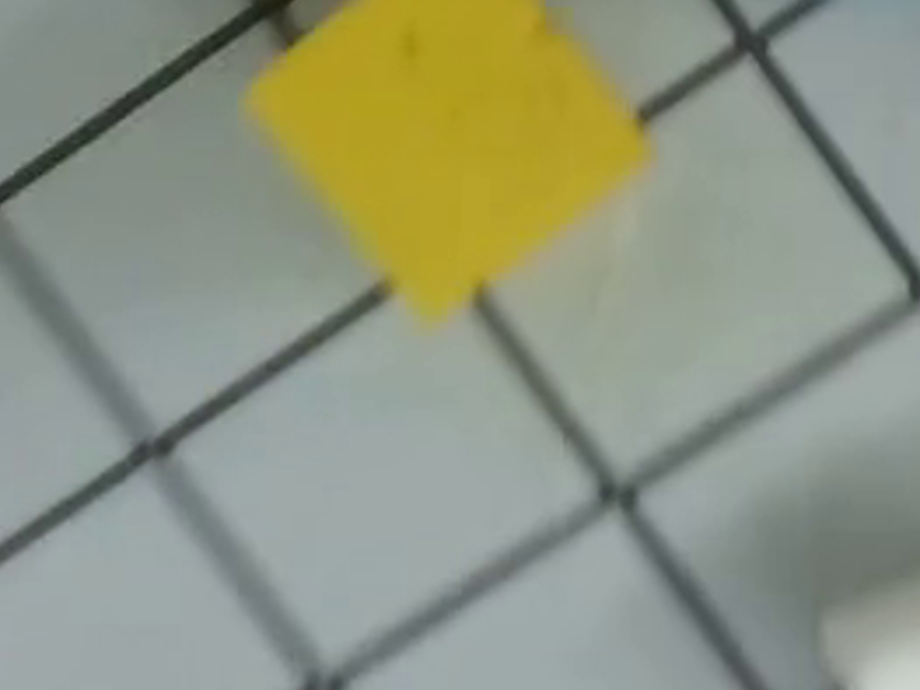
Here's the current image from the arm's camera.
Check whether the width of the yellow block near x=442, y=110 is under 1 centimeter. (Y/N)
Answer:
N
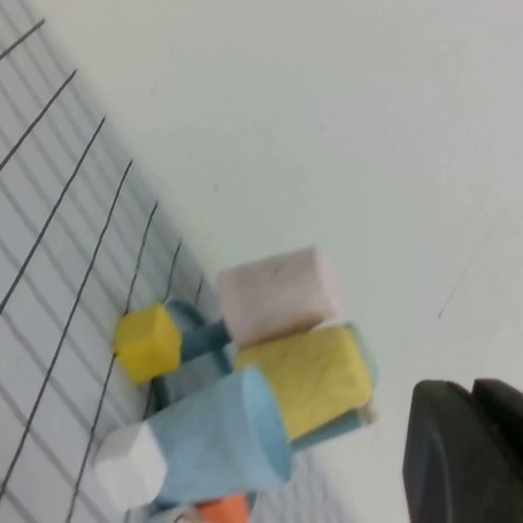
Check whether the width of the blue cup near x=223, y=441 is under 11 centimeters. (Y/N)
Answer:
Y
